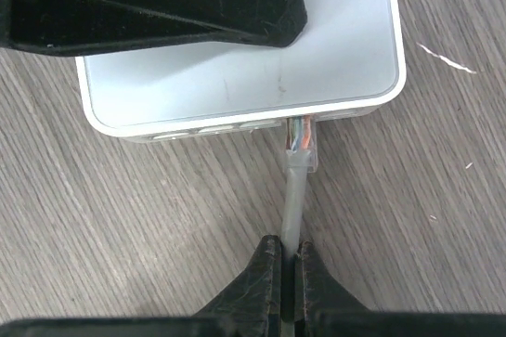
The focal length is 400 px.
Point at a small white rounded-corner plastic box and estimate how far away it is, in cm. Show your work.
Pixel: (208, 87)
Endpoints: (79, 76), (401, 36)
Size in the image = √((401 − 79)² + (76 − 36)²) = 324 px
Physical size ≈ 10.1 cm
Distance from the camera = focal length × physical size / size in the image = 400 × 10.1 / 324 = 12.5 cm
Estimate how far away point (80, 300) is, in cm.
14.7
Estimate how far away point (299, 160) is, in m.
0.132
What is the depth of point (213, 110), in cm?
12.4
